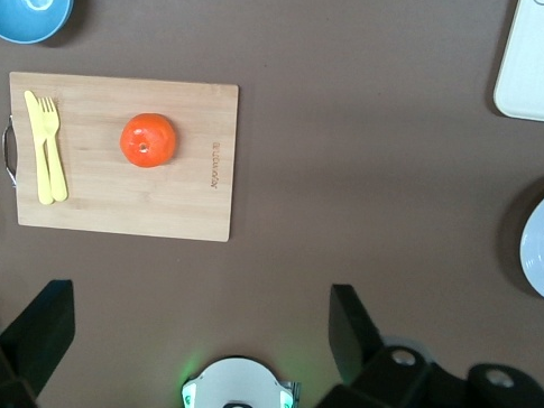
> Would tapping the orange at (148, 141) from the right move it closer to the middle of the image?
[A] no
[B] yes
[A] no
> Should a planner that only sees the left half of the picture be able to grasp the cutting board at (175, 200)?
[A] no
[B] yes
[B] yes
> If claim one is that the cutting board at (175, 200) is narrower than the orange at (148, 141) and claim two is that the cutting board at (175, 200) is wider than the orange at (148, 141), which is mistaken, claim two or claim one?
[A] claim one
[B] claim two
[A] claim one
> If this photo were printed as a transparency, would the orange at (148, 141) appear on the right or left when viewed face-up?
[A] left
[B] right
[A] left
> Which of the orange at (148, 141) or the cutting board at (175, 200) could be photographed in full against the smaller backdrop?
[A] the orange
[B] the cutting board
[A] the orange
